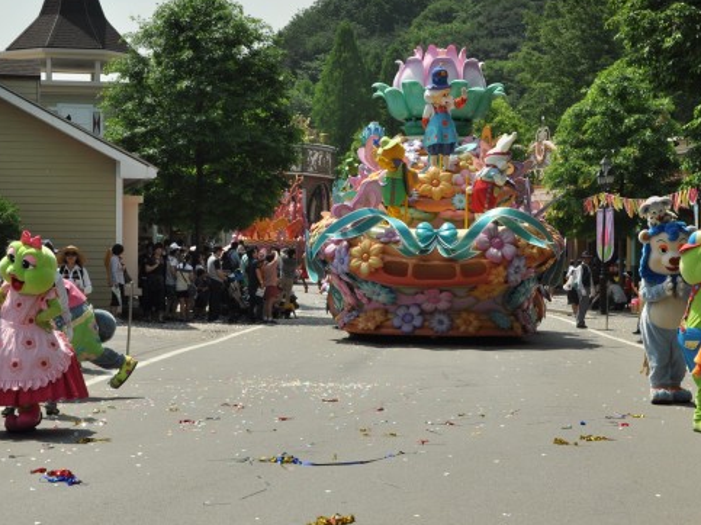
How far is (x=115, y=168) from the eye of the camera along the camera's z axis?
101ft

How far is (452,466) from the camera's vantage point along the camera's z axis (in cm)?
951

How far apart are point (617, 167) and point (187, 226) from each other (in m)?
15.7

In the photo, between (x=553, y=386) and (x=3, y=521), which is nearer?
(x=3, y=521)

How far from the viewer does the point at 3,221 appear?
2747cm

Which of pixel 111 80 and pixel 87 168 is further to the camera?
pixel 111 80

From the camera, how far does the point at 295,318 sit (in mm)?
33209

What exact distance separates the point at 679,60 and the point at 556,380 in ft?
37.3

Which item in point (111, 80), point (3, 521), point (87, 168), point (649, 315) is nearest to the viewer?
point (3, 521)

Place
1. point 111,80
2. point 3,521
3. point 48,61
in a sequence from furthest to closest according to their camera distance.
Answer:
point 48,61, point 111,80, point 3,521

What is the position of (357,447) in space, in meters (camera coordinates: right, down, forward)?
(0.05, 1.34, 10.42)

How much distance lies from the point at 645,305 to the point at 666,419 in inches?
70.9

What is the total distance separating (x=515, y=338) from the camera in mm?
24067

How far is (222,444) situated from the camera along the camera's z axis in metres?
10.6

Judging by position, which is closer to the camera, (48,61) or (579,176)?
(579,176)

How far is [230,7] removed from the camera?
3423 centimetres

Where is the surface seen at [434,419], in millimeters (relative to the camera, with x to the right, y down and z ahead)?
(714, 1338, 12212)

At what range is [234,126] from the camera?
3377cm

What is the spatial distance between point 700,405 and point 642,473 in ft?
8.27

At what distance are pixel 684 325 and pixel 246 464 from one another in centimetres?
469

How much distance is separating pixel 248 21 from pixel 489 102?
1066 cm

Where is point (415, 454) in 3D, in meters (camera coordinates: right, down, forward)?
(0.46, 1.35, 10.05)

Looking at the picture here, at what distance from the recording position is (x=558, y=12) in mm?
80269
